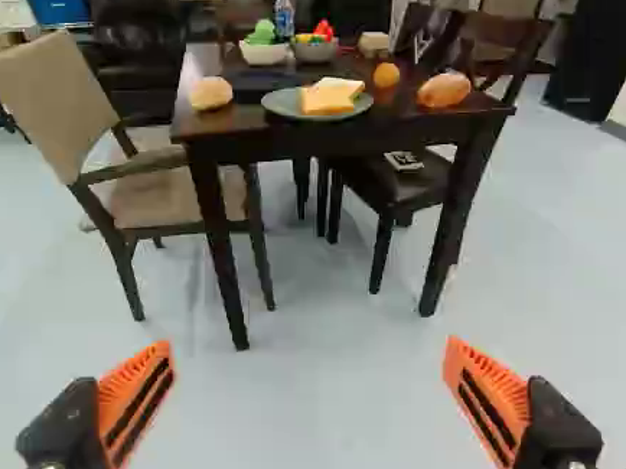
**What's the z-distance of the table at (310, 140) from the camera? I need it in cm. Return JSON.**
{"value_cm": 78.5}

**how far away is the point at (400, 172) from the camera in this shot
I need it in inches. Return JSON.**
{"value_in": 49.6}

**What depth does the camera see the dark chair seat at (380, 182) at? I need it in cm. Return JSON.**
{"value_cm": 121.6}

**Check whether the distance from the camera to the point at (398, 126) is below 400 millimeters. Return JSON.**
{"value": false}

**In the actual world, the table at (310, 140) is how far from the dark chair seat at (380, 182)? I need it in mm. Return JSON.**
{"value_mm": 491}

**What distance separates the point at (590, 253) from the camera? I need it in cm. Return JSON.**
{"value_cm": 160.5}

